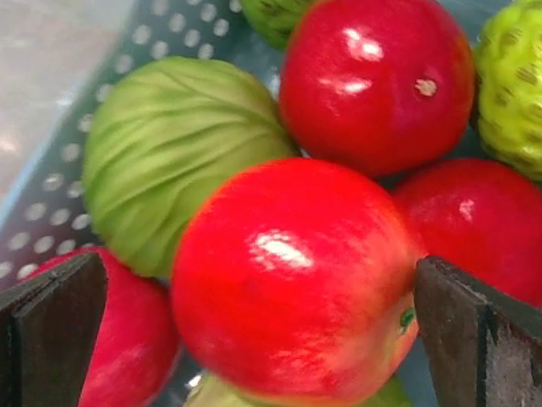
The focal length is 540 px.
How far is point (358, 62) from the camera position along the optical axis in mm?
185

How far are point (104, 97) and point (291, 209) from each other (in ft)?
0.393

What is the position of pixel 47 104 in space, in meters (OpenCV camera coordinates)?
(-0.135, -0.060, 0.324)

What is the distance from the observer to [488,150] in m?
0.211

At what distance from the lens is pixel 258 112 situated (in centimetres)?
21.1

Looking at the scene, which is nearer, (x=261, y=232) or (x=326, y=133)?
(x=261, y=232)

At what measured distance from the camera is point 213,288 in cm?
15.1

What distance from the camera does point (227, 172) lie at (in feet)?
0.638

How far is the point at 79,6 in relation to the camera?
0.328 metres

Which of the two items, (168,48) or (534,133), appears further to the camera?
(168,48)

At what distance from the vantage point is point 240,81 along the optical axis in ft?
0.698

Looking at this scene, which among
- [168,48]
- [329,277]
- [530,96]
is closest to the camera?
[329,277]

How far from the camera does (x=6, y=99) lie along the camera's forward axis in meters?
0.333

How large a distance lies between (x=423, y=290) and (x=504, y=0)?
170 mm

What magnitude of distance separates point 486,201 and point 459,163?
0.072ft

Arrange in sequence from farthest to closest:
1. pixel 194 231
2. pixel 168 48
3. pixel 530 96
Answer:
pixel 168 48
pixel 530 96
pixel 194 231

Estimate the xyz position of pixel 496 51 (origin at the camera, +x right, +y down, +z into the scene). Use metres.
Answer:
(0.083, -0.056, 0.196)

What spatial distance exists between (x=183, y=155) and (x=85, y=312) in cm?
7.3

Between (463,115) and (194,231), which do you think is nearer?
(194,231)

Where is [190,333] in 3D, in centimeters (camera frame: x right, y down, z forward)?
(-2.4, 3.9, 16.2)

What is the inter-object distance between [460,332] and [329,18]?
127mm

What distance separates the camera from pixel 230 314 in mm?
148

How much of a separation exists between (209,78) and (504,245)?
0.406ft
